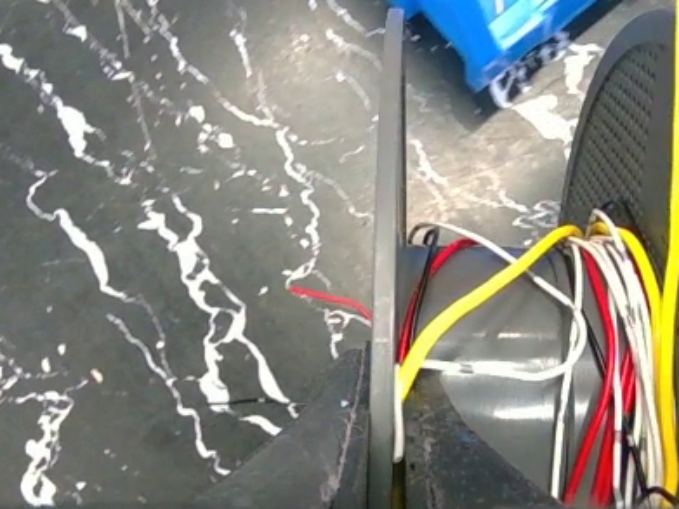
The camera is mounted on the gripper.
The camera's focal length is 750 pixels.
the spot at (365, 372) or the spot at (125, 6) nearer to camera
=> Pretty sure it's the spot at (365, 372).
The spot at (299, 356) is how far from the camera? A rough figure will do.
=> About 385mm.
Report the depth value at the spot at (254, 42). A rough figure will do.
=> Depth: 409mm.
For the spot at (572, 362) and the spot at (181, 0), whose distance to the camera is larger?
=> The spot at (181, 0), I'd say.
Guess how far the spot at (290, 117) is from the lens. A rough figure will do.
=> 401mm.
